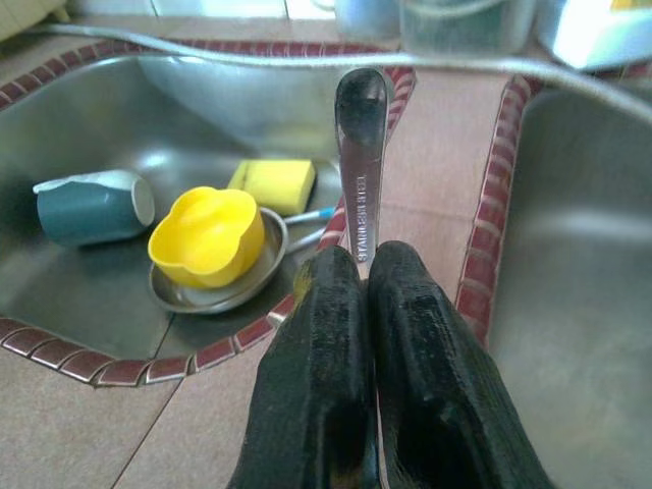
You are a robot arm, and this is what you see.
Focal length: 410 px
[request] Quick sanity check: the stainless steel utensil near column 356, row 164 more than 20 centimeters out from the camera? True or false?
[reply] false
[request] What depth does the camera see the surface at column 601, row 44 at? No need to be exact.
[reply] about 28 centimeters
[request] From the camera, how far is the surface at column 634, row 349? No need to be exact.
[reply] about 31 centimeters
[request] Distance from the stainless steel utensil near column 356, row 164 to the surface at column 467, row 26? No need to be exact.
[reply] about 24 centimeters
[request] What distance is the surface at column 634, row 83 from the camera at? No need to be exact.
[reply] about 30 centimeters
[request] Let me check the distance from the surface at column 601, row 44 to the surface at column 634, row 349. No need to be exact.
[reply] about 23 centimeters
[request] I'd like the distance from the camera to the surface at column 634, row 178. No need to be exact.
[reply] about 34 centimeters
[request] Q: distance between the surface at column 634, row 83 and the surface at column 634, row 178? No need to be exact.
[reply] about 8 centimeters
